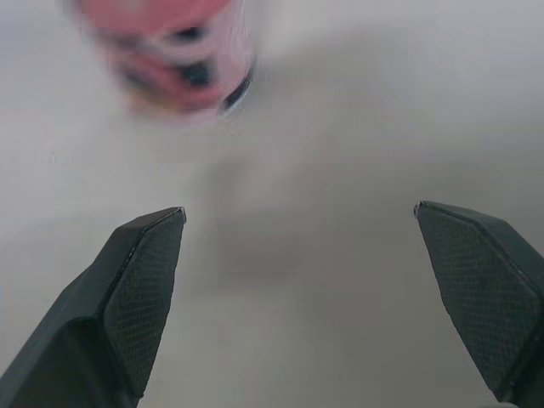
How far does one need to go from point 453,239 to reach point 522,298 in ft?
0.07

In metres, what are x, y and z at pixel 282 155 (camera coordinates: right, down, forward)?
(0.004, -0.021, 0.147)

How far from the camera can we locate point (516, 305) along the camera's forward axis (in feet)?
0.20

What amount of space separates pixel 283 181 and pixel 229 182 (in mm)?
23

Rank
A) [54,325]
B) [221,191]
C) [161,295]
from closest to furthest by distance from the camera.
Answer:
[54,325], [161,295], [221,191]

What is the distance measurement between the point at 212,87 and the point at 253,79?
2.6 centimetres

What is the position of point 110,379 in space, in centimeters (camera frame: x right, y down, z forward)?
(-3.0, 3.2, 6.1)

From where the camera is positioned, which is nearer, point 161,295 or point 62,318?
point 62,318

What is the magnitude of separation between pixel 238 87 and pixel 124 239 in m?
0.11

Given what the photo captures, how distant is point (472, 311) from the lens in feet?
0.24

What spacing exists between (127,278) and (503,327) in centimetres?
7.4

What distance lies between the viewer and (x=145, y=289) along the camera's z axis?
7.0 centimetres

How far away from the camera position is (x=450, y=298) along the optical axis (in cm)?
8.3

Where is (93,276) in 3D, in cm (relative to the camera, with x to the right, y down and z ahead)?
(-3.3, 1.3, 6.1)

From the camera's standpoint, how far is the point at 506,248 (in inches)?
2.59

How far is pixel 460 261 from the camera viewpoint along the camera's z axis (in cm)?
7.8

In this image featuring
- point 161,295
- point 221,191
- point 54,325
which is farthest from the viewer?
point 221,191

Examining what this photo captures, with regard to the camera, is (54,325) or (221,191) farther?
(221,191)

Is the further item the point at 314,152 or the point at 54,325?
the point at 314,152

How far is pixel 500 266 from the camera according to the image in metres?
0.07

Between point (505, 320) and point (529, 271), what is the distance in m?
0.01

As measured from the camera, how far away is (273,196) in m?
0.14

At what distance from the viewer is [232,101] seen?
0.514 ft
